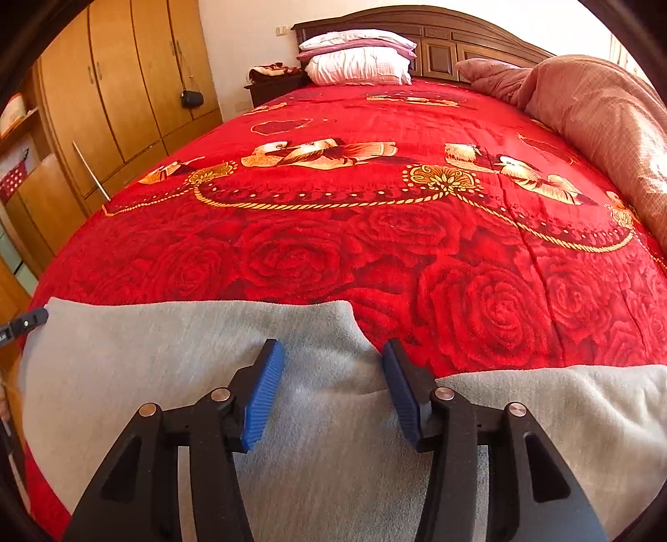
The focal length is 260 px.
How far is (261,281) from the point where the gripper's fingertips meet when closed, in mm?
59

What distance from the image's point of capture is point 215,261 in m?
0.164

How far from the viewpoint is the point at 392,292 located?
0.441ft

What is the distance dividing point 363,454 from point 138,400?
0.116 meters

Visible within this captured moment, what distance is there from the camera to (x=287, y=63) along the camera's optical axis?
4.797 ft

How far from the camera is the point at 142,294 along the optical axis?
0.149 meters

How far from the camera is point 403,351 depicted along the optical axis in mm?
97

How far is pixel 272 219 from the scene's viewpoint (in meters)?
0.191

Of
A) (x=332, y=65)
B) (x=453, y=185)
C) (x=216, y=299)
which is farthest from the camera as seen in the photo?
(x=332, y=65)

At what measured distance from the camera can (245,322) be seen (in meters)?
0.119

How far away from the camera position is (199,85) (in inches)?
59.58

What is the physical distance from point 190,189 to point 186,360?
0.807 feet

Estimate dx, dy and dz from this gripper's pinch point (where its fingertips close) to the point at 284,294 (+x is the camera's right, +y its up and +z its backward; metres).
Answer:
(-0.028, 0.028, -0.011)

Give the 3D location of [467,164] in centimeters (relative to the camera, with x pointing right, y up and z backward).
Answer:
(15.2, 13.1, -24.2)

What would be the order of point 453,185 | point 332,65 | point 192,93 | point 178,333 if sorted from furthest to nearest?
point 192,93
point 332,65
point 453,185
point 178,333

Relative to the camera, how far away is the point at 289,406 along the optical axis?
0.309 feet

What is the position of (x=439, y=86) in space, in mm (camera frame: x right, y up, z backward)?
(557, 1018, -980)

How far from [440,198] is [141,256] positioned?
266 millimetres

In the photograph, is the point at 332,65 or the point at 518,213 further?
the point at 332,65

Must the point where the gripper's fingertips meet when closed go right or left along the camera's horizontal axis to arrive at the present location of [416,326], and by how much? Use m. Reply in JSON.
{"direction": "right", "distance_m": 0.039}

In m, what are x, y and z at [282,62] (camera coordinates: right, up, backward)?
(-0.407, 1.731, -1.465)

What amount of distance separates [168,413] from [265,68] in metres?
1.938

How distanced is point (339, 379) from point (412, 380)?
3.1 centimetres

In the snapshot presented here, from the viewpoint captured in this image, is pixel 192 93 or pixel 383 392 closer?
pixel 383 392

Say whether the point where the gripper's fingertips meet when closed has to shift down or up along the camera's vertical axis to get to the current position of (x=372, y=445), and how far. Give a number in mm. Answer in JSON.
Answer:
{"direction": "down", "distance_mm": 25}

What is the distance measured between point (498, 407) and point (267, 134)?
1.634 ft
